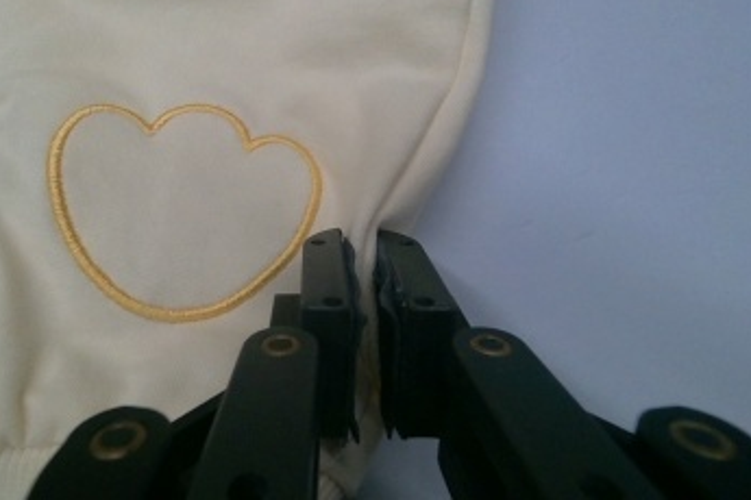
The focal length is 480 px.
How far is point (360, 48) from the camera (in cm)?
11.4
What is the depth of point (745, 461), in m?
0.051
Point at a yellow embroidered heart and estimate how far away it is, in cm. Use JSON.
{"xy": [144, 307], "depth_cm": 9.4}
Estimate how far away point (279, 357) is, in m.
0.063
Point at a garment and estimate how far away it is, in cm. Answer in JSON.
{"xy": [175, 122], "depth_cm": 10.9}
